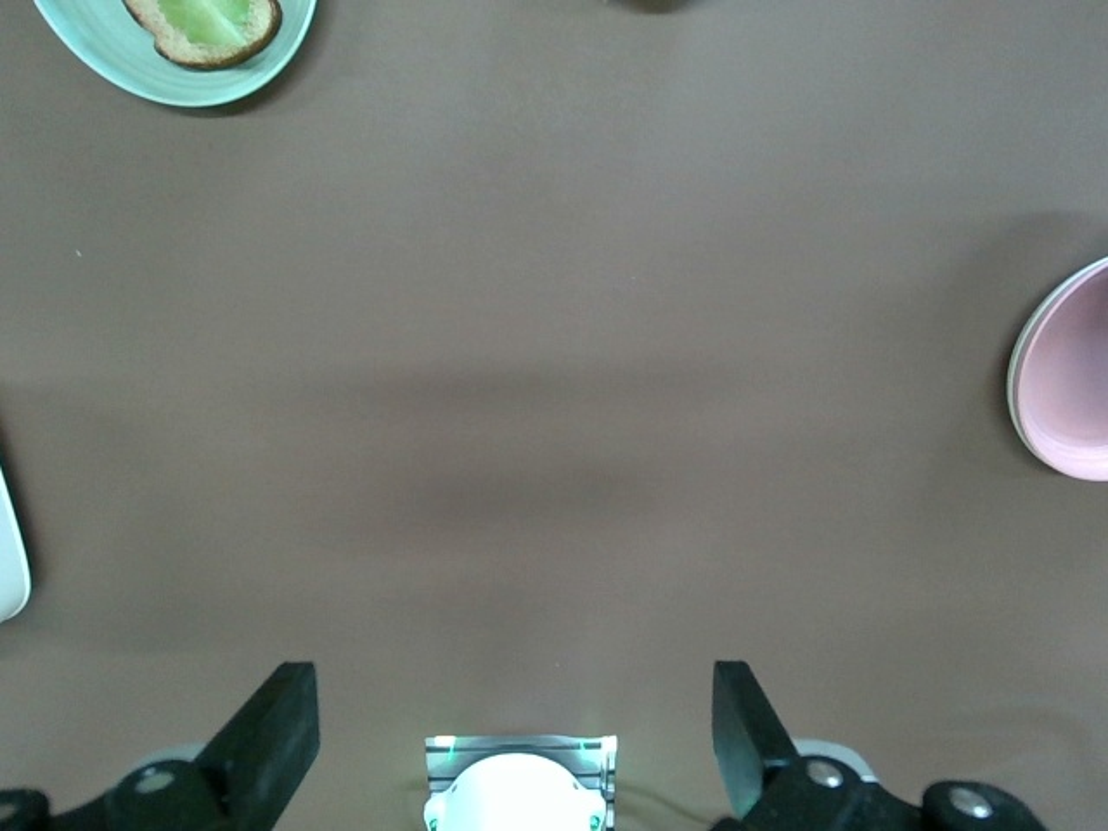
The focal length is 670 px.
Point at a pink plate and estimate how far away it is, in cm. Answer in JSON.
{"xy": [1070, 373], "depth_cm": 56.6}
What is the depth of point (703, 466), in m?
0.59
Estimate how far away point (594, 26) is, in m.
0.48
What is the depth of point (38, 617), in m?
0.61
